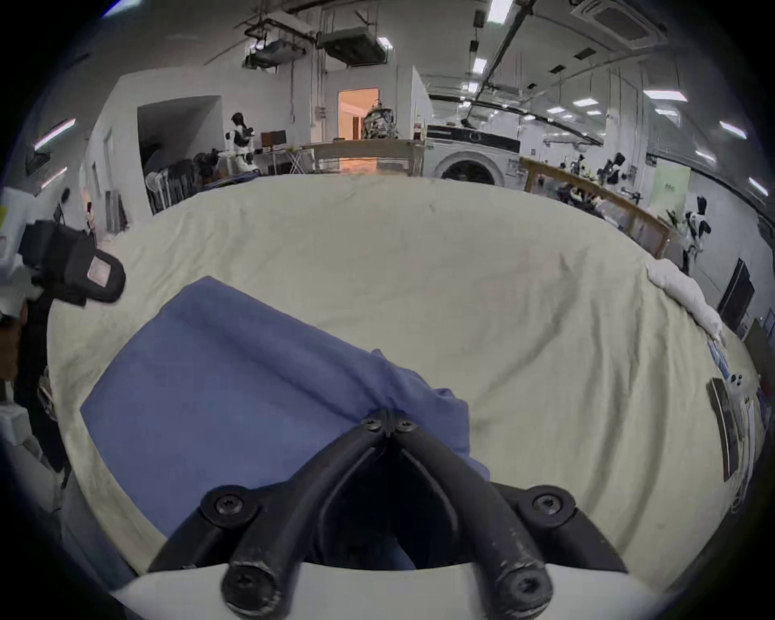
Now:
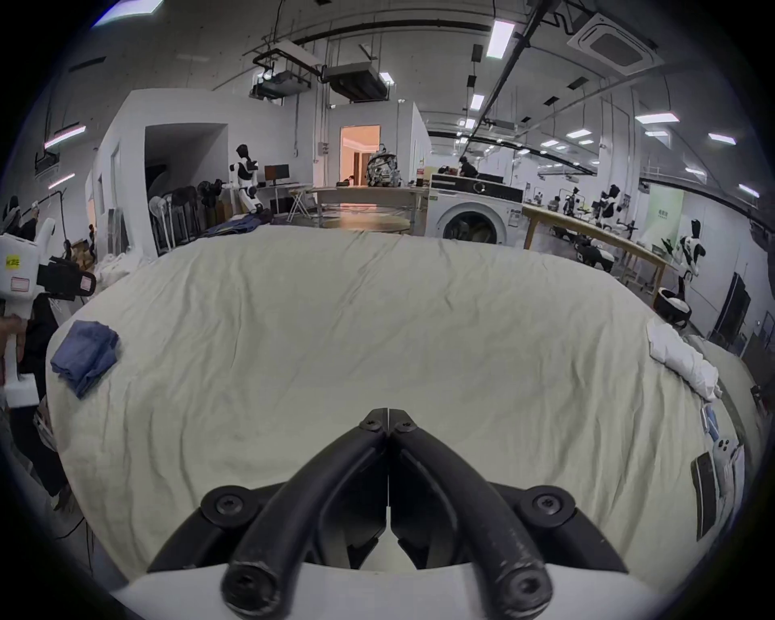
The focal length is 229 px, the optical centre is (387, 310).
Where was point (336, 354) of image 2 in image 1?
[317, 237]
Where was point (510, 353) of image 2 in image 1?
[493, 242]
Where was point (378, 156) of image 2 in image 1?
[374, 111]
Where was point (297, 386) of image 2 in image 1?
[276, 259]
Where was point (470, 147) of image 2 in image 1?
[474, 112]
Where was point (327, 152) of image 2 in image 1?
[325, 116]
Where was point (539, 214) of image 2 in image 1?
[537, 164]
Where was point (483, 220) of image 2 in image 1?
[481, 171]
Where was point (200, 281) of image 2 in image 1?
[198, 215]
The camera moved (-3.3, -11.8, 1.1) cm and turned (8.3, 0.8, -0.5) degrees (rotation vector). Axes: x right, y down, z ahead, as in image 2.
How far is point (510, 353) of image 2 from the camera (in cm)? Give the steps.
Same point in image 1: (493, 242)
Lens distortion: too large to triangulate
Depth ≈ 31.3 cm
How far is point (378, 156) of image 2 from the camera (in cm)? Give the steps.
Same point in image 1: (374, 111)
Lens distortion: too large to triangulate
Depth ≈ 143.3 cm
